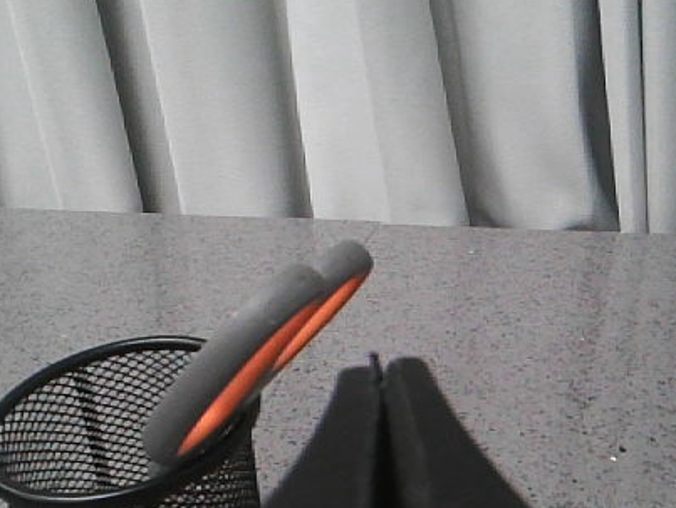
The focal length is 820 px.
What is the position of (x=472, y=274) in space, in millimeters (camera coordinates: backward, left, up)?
(-558, -92, -14)

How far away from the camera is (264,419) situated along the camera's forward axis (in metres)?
0.429

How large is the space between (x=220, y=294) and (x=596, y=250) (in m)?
0.263

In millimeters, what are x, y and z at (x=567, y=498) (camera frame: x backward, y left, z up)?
(-356, -99, -105)

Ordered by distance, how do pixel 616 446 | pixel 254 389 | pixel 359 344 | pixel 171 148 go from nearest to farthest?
pixel 254 389 → pixel 616 446 → pixel 359 344 → pixel 171 148

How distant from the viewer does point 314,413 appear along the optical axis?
43.1cm

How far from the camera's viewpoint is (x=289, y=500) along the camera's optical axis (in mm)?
80

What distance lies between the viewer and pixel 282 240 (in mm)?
640

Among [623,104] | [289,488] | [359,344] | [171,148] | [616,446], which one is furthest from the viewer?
[171,148]

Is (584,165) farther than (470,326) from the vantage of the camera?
Yes

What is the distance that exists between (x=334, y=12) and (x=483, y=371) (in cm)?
29.9

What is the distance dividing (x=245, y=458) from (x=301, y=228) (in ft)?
1.295

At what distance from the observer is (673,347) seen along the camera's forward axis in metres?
0.454

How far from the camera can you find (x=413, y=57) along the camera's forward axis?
1.984 ft

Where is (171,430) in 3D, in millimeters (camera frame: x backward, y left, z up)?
(-245, 48, -51)

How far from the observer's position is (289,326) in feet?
0.778

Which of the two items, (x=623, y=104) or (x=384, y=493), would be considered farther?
(x=623, y=104)

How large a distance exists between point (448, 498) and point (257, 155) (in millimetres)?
616

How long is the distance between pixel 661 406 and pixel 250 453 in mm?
229

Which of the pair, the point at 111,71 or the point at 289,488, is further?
the point at 111,71

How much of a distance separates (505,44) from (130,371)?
16.19 inches

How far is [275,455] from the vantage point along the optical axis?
402mm

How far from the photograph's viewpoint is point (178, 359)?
0.317 metres
